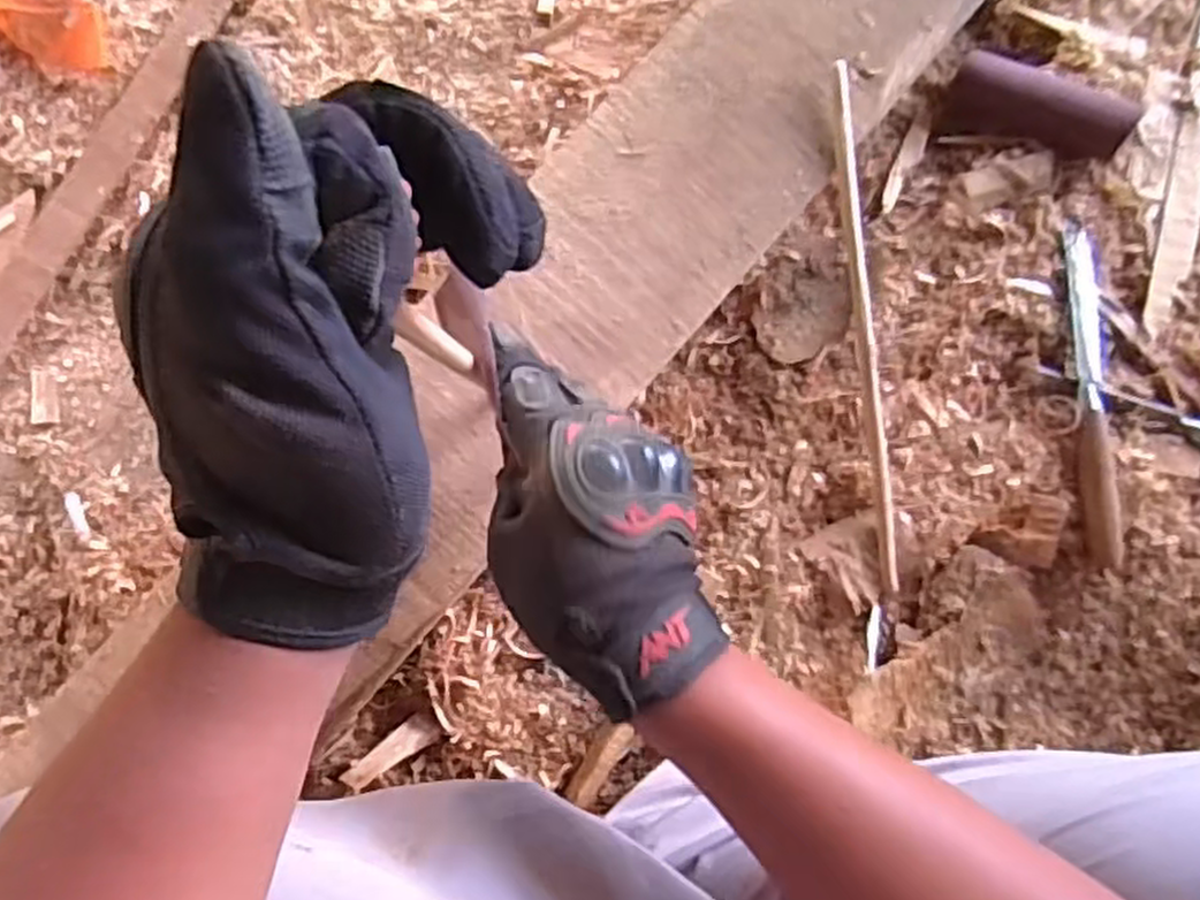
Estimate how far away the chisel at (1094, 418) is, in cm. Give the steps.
Opposite edges: (1072, 223), (1105, 569)
Physical size ~ 21.0 cm
Size in the image = sqrt((1105 - 1072)**2 + (569 - 223)**2) = 348 px
Focal length ~ 900 px
Distance = focal length * physical size / size in the image = 900 * 21.0 / 348 = 54.3 cm
